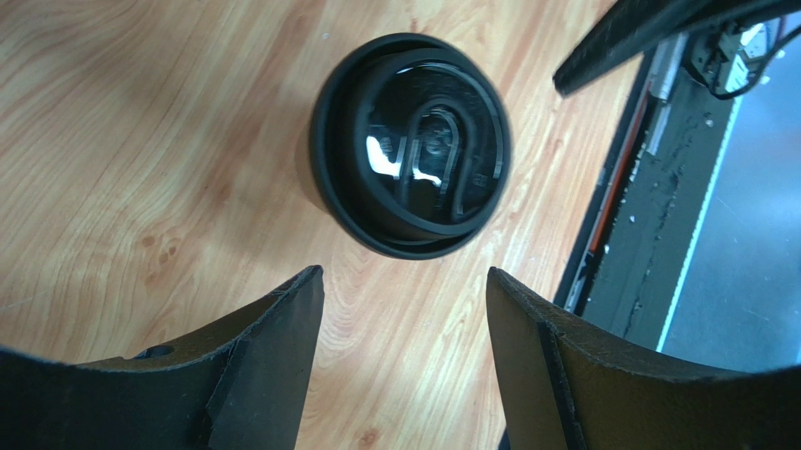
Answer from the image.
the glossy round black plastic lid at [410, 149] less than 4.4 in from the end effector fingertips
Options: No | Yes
Yes
